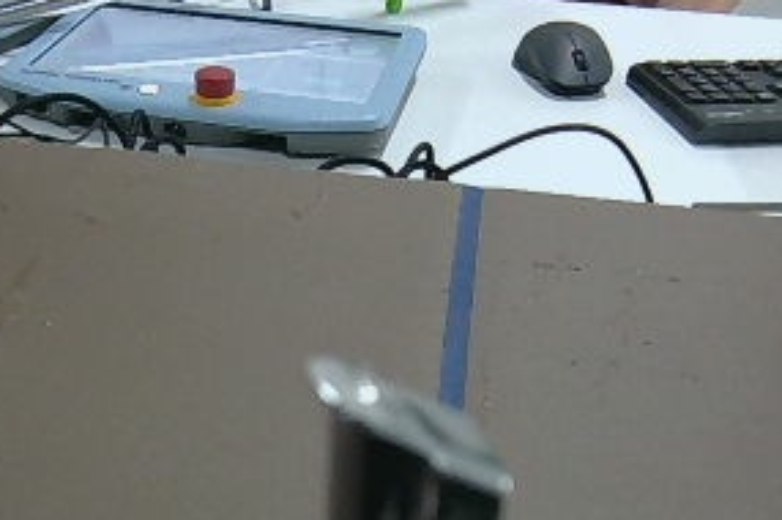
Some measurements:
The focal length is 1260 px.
**Question:** Determine whether the mouse located at x=559, y=56 is wider than 4 cm.
**Answer:** Yes

**Question:** Range to the mouse located at x=559, y=56 (cm)?
**Answer:** ~103.3 cm

